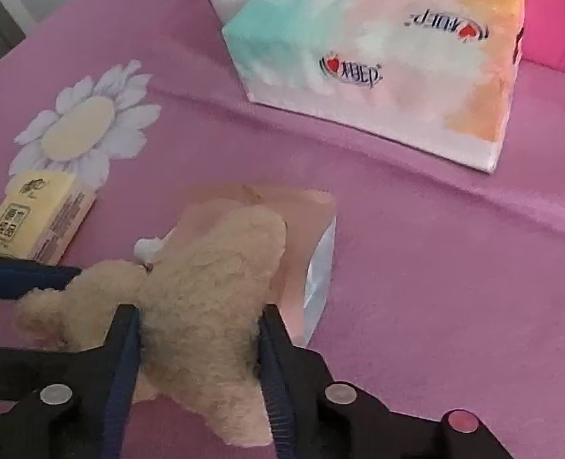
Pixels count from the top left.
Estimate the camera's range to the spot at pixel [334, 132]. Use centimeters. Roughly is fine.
The spot at pixel [334, 132] sits 19 centimeters from the camera.
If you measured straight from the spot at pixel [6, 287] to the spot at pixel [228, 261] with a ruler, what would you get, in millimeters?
The spot at pixel [6, 287] and the spot at pixel [228, 261] are 99 millimeters apart.
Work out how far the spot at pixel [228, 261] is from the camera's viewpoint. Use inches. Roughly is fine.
From the lens, the spot at pixel [228, 261] is about 5 inches away.
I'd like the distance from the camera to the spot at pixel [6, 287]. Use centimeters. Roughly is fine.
Measured from the camera, the spot at pixel [6, 287] is 14 centimeters away.
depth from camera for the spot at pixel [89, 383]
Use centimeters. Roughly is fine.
The camera is separated from the spot at pixel [89, 383] by 8 centimeters.
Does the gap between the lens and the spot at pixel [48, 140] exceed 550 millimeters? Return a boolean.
False
